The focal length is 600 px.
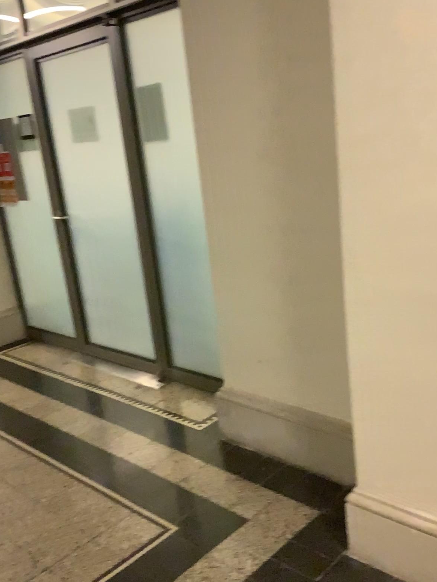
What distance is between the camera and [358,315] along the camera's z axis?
189 cm

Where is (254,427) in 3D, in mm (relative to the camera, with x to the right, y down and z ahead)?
(176, 657, 2873)

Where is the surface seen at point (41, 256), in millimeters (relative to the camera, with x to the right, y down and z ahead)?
(-1366, -266, 4654)

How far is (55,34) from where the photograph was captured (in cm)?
371

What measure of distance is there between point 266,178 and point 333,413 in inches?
40.8

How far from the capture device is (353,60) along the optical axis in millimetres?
1650

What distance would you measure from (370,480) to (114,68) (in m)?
2.68

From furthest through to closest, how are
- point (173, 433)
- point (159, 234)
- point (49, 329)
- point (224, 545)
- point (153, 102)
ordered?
point (49, 329), point (159, 234), point (153, 102), point (173, 433), point (224, 545)

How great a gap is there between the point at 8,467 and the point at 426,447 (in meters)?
2.09

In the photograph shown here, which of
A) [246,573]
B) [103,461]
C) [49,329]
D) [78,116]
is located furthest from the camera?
[49,329]

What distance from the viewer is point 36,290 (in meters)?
4.81

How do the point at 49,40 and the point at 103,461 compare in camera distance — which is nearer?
the point at 103,461

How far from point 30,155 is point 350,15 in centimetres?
336

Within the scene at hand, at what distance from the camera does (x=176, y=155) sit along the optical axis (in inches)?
131

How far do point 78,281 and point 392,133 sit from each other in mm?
3254

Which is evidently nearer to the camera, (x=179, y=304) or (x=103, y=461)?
(x=103, y=461)

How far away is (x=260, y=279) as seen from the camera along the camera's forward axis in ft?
8.63

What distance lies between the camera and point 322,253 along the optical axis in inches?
93.5

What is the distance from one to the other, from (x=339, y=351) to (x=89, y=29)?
2.41 meters

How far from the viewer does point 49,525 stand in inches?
97.9

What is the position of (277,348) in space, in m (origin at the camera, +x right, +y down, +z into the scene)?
(0.27, 0.27, 2.72)

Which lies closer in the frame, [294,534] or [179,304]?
[294,534]

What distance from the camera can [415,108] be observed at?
62.1 inches
